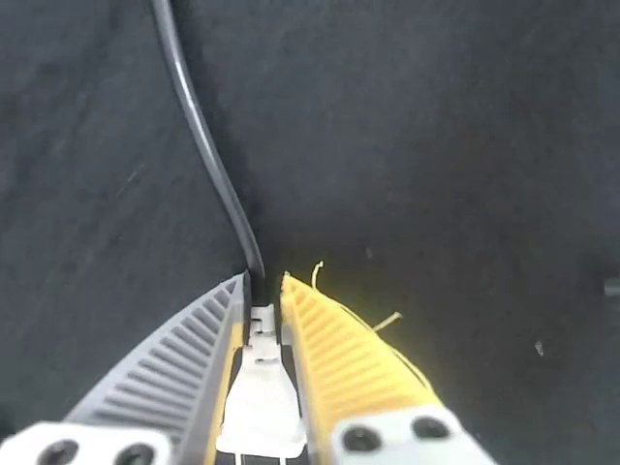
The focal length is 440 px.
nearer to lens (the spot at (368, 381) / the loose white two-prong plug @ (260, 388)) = the spot at (368, 381)
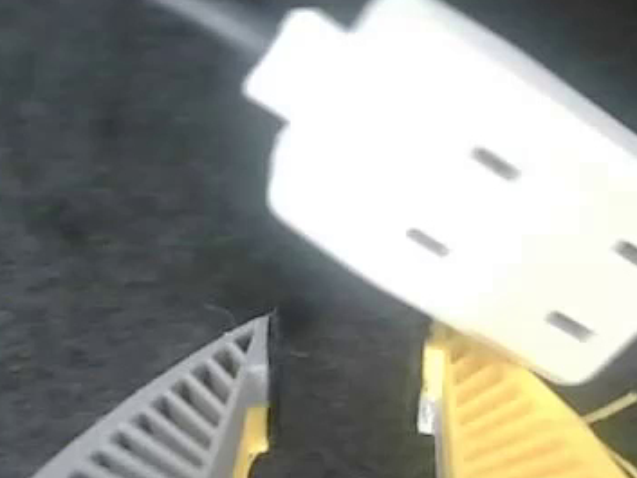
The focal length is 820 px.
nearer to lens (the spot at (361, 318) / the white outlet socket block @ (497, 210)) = the white outlet socket block @ (497, 210)
